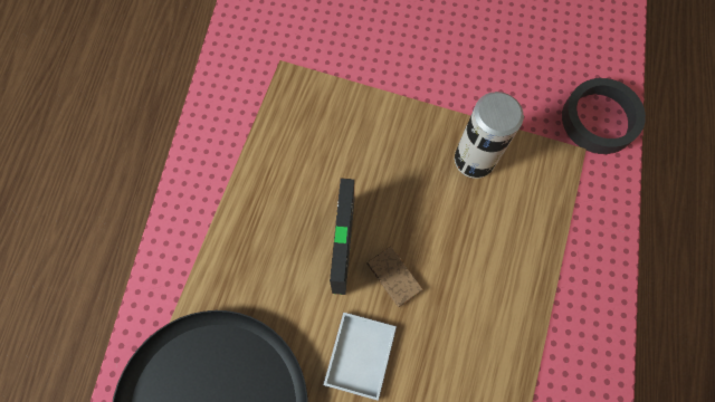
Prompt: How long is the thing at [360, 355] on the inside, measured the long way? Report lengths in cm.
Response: 7.8 centimetres.

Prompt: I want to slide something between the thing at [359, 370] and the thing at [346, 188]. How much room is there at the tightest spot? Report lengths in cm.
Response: 2.2 centimetres.

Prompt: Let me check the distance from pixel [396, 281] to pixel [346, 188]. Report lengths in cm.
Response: 13.0 centimetres.

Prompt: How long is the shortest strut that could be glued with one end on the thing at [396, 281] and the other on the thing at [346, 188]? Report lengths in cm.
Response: 2.2 centimetres.

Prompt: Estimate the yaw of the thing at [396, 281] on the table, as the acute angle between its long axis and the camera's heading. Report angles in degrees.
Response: 37 deg.

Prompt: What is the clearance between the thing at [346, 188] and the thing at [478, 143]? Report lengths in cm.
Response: 13.8 centimetres.

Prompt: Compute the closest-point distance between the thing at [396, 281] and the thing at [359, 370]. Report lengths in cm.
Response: 2.3 centimetres.

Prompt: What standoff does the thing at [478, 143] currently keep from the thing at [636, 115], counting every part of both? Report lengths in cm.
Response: 10.4 centimetres.

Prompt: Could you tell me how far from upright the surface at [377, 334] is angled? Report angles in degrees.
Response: 90 deg.

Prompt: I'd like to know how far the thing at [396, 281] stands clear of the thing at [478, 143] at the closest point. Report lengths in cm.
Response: 13.3 centimetres.

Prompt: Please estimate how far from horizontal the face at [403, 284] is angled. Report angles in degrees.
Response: 0 deg.

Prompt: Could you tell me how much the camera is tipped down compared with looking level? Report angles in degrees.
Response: 72 deg.

